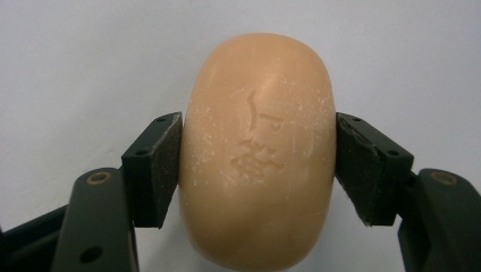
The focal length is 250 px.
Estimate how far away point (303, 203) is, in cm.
8.1
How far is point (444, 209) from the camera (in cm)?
5.8
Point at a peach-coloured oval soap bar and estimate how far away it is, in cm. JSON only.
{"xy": [258, 153], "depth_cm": 7.9}
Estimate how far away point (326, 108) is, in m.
0.094
